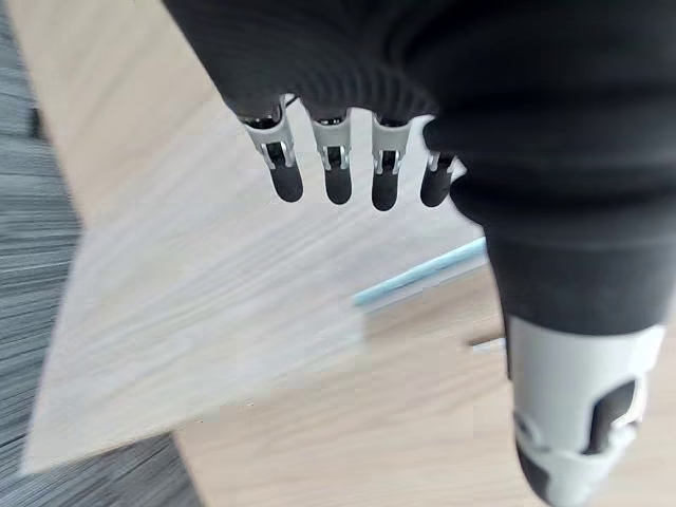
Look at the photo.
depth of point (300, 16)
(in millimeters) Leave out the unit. 58
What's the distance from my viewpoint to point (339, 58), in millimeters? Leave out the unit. 66
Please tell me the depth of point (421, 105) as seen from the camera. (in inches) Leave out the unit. 3.0
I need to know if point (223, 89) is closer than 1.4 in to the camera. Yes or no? no
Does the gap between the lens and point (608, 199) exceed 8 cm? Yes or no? no
